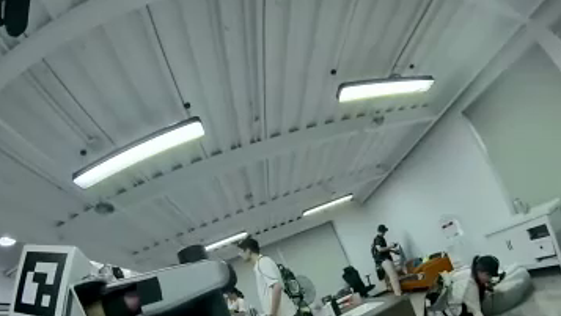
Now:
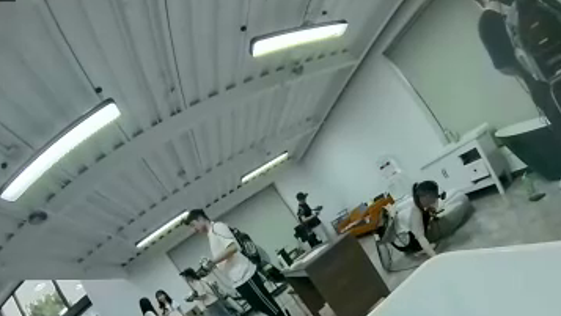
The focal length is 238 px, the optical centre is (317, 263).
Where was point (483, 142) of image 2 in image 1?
[553, 219]
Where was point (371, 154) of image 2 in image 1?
[435, 211]
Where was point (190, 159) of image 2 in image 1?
[260, 185]
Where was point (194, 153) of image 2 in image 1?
[264, 180]
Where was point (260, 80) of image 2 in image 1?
[340, 124]
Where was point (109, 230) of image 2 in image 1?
[168, 233]
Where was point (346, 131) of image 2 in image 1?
[413, 184]
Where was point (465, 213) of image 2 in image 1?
[525, 291]
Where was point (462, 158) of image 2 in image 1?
[530, 232]
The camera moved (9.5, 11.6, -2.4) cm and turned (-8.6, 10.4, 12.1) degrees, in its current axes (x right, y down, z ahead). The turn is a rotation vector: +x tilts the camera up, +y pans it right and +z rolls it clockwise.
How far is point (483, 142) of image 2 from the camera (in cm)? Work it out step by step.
In image 1: (553, 219)
Lens distortion: too large to triangulate
Estimated depth ≈ 235.9 cm
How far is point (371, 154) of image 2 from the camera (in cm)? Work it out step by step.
In image 1: (435, 211)
Lens distortion: too large to triangulate
Estimated depth ≈ 422.8 cm
